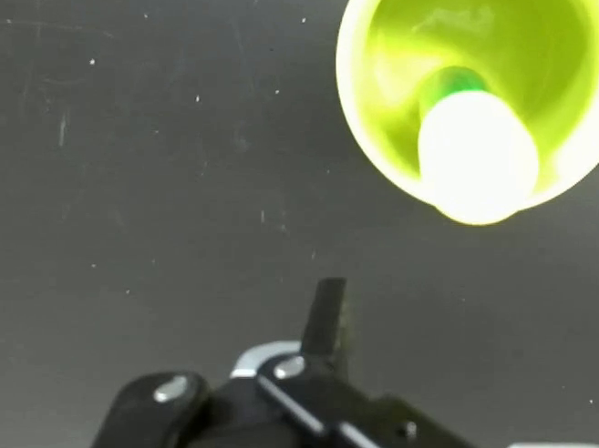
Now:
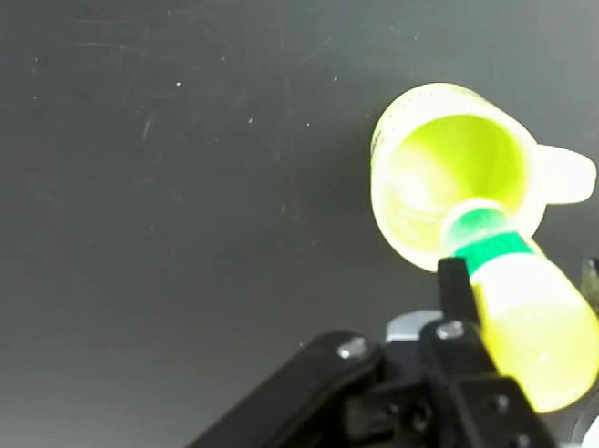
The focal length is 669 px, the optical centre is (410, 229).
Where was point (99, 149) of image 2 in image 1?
[8, 168]
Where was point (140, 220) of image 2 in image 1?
[79, 257]
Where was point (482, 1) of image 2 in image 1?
out of view
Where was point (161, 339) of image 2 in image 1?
hidden
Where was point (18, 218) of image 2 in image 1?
out of view
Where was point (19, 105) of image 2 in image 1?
out of view
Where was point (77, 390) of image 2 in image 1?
out of view
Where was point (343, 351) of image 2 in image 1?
on the gripper
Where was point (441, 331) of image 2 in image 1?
on the gripper
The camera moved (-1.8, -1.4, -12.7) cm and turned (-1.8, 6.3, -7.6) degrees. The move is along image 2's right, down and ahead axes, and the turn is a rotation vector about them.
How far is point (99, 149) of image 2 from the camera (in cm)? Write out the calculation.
Match in image 1: (8, 168)
Lens distortion: small
Without the rotation = (8, 168) rotated by (1.8, -6.3, 7.6) degrees = (-87, 79)
Shift in x = -87 - 99 = -186 px
Pixels from centre = -87 - 410 = -497 px
Depth = (focal length * move right - pixels from centre * move ahead) / shift = (669 * (-1.8) - (-497) * (-12.7)) / (-186) = (-1204.2 - 6311.9) / (-186) = -7516.1 / (-186) = 40.4 cm
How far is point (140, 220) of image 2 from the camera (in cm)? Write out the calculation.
Match in image 1: (79, 257)
Lens distortion: small
Without the rotation = (79, 257) rotated by (1.8, -6.3, 7.6) degrees = (-18, 185)
Shift in x = -18 - 140 = -158 px
Pixels from centre = -18 - 410 = -428 px
Depth = (focal length * move right - pixels from centre * move ahead) / shift = (669 * (-1.8) - (-428) * (-12.7)) / (-158) = (-1204.2 - 5435.6) / (-158) = -6639.8 / (-158) = 42.0 cm
